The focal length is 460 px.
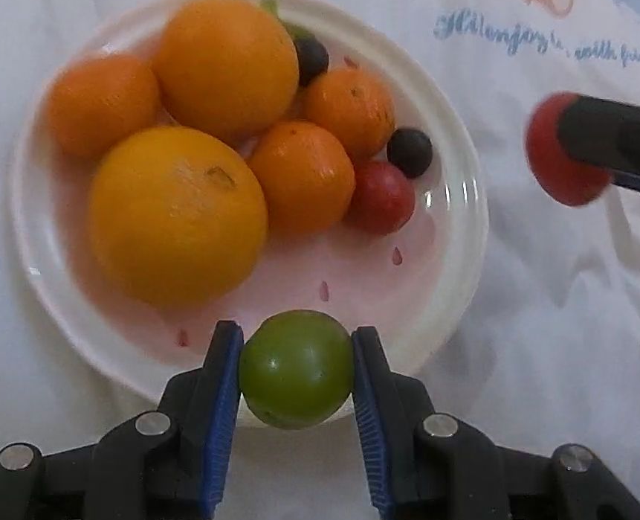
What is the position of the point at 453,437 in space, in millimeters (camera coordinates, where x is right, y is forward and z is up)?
(24, 77, -33)

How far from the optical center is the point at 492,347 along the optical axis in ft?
0.68

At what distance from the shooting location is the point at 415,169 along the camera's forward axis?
206mm

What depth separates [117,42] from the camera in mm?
169

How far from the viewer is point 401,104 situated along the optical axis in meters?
0.21

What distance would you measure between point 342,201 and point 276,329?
0.08 meters

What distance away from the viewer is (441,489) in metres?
0.07

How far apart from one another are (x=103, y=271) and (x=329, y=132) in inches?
4.18

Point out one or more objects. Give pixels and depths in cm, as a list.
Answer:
- small red fruit [383,207]: 18.6 cm
- green fruit [296,368]: 10.8 cm

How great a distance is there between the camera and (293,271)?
19.1 centimetres

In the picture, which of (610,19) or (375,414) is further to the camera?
(610,19)

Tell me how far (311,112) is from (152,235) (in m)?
0.09

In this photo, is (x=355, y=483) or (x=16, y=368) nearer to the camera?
(x=16, y=368)

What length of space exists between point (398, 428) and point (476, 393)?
0.13 meters

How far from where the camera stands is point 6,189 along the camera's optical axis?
145mm

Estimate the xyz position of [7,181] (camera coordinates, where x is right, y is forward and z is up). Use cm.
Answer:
(-12.1, 14.6, 2.8)

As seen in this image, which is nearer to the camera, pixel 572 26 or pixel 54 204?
pixel 54 204

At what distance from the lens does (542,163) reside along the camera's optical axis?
12.3 cm
